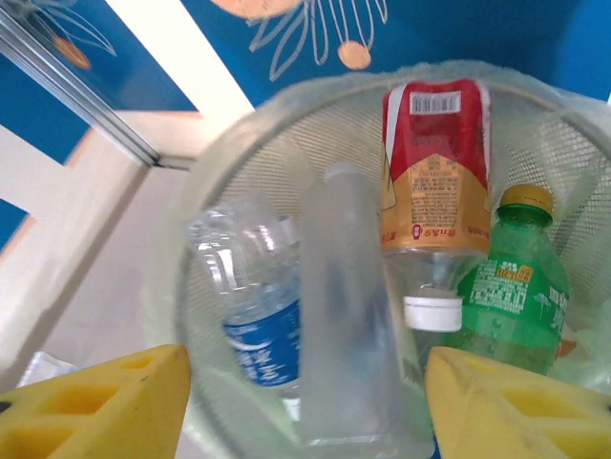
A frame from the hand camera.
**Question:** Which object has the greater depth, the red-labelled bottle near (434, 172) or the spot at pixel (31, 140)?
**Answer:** the spot at pixel (31, 140)

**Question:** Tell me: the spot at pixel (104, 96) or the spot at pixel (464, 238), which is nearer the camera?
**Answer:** the spot at pixel (464, 238)

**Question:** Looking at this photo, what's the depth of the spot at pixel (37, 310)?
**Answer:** approximately 74 centimetres

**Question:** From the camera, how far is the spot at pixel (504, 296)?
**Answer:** approximately 20 centimetres

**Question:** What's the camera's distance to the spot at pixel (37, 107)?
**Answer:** approximately 67 centimetres

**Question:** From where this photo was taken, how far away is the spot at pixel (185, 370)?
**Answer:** approximately 9 centimetres

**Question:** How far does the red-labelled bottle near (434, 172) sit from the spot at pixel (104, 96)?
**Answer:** approximately 72 centimetres

